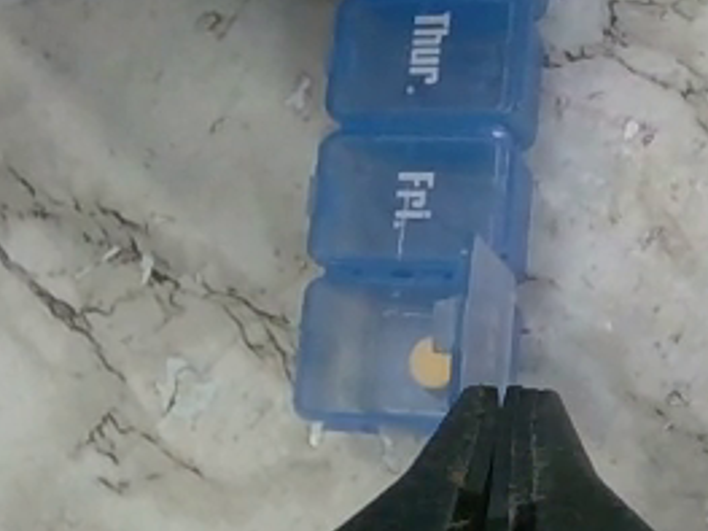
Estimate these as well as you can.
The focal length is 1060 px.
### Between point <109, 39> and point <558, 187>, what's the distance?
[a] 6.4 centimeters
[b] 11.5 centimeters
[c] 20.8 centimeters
b

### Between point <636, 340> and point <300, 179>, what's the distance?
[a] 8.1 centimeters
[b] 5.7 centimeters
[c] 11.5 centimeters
a

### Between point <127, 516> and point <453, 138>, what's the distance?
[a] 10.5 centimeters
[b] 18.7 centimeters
a

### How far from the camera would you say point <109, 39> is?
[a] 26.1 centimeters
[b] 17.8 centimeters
a

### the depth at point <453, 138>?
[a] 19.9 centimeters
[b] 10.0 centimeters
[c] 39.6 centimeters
a

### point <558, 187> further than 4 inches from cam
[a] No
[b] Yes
b

